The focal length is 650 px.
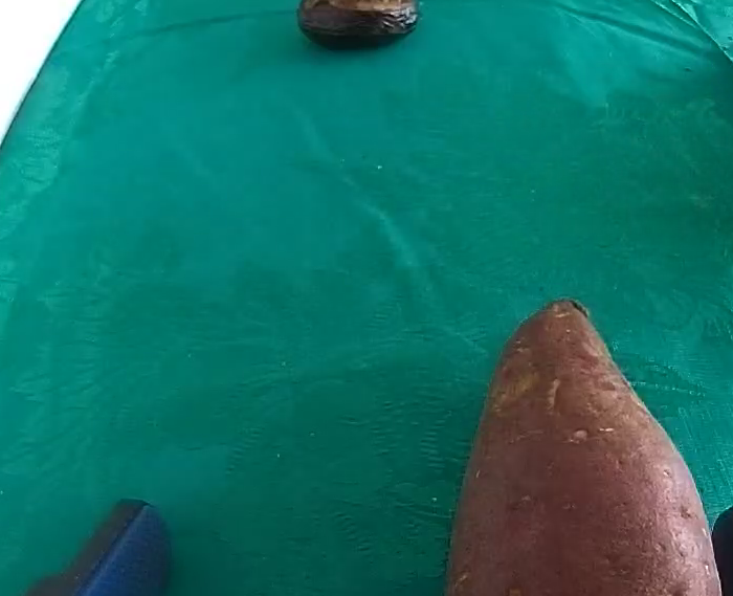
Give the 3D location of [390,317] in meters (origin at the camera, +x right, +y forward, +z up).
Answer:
(0.005, 0.144, -0.004)

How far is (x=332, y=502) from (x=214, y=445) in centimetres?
2.8

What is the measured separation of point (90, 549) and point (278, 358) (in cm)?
5.9

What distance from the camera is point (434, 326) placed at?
0.141m

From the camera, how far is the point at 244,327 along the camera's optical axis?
0.477 ft

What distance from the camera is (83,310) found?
154 millimetres

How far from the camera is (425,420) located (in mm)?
127

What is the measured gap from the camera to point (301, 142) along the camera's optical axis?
187 mm

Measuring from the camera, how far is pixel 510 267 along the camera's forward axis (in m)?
0.150

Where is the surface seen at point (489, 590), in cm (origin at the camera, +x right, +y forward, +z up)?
(1.6, 7.8, -3.8)

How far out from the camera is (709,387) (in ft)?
0.406

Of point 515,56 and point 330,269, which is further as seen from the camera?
point 515,56

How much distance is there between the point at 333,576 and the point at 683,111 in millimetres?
175

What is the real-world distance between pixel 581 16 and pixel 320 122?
0.121m

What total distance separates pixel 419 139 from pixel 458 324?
0.220 feet

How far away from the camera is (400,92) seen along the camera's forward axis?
201mm

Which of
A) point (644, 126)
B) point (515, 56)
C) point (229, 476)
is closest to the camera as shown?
point (229, 476)

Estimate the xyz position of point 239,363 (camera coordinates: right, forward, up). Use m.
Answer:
(-0.028, 0.140, -0.014)

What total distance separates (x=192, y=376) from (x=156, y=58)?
154mm

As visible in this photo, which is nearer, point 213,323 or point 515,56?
point 213,323

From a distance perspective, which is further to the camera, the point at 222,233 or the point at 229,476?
the point at 222,233

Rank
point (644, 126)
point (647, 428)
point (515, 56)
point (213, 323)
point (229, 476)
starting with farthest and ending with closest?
point (515, 56) → point (644, 126) → point (213, 323) → point (229, 476) → point (647, 428)

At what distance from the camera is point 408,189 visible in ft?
0.558
